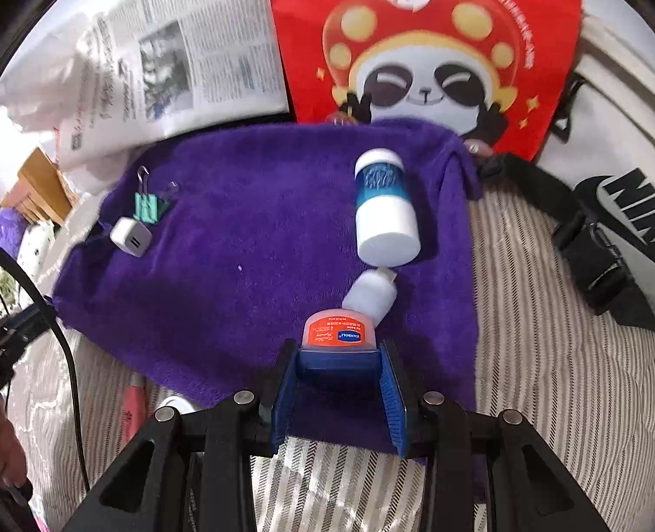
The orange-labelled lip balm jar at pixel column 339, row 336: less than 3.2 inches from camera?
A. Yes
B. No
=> B
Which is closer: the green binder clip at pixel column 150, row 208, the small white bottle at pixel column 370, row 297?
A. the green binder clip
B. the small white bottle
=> B
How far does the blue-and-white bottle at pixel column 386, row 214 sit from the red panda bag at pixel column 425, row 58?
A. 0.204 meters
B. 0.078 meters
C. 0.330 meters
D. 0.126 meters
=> D
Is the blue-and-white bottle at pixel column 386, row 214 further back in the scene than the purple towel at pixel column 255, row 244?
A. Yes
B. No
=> B
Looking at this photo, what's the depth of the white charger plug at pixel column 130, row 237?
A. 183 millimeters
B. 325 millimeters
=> A
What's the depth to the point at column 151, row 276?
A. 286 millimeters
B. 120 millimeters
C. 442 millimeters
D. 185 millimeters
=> D
